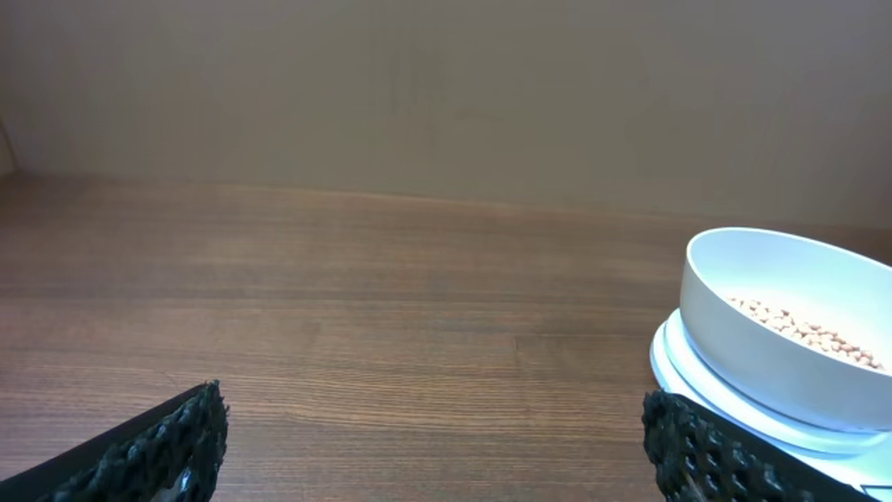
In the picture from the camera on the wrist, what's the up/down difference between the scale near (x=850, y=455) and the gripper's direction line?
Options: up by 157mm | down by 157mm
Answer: down by 157mm
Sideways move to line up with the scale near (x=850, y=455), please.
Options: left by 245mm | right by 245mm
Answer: right by 245mm
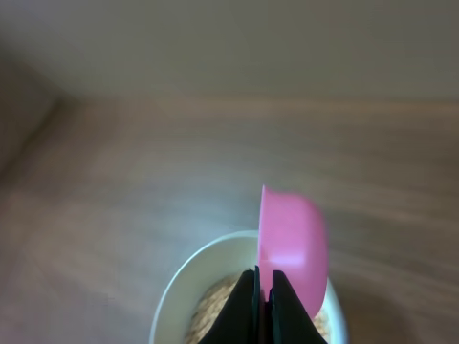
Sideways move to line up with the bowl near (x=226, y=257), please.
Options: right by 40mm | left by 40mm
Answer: left by 40mm
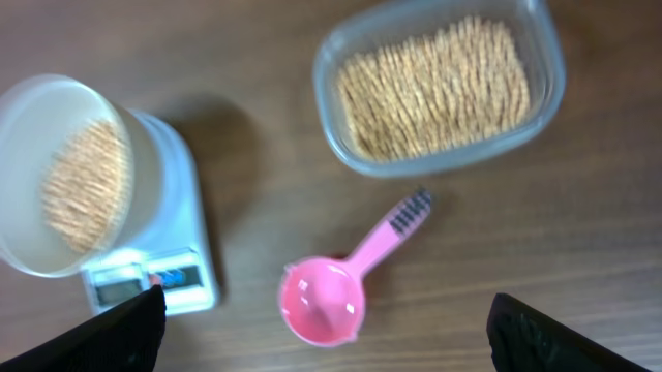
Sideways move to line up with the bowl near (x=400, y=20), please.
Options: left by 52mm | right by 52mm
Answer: right by 52mm
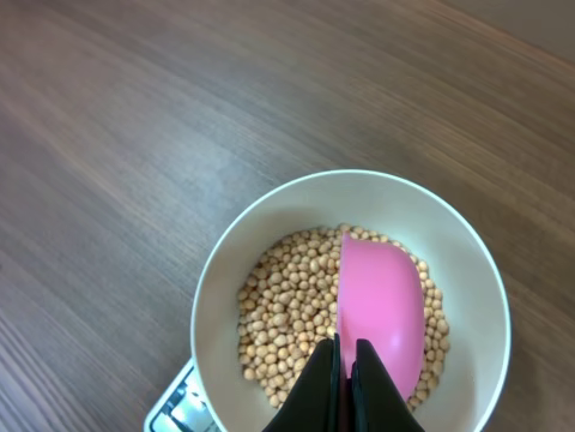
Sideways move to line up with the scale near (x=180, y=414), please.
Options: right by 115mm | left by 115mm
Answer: left by 115mm
